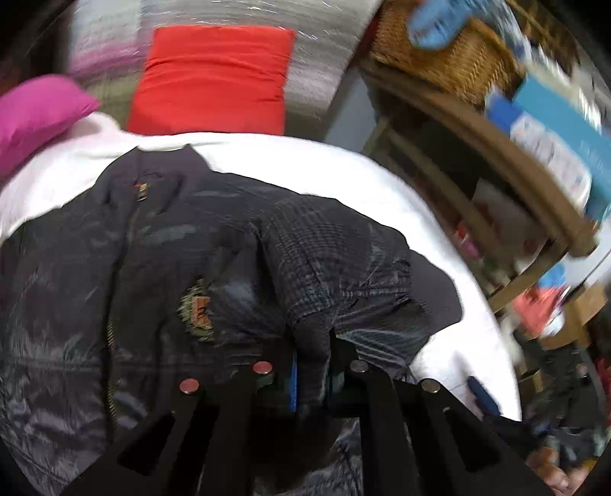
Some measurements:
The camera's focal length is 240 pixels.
[request] Guess how far the spot at pixel (388, 180) is from the lens. Report lengths in centimeters.
[reply] I'd say 51.9 cm.
[request] From where the camera stands, is the spot at pixel (255, 398) or the spot at pixel (407, 188) closer?
[reply] That's the spot at pixel (255, 398).
[request] I want the one farther from the camera, the spot at pixel (381, 126) or the spot at pixel (112, 335).
[reply] I think the spot at pixel (381, 126).
[request] What's the depth of the spot at pixel (166, 164) in this frame in centimeters?
[reply] The depth is 27.4 cm.
[request] What's the depth of the spot at pixel (399, 210) in this frame in centimeters?
[reply] Approximately 43.7 cm.
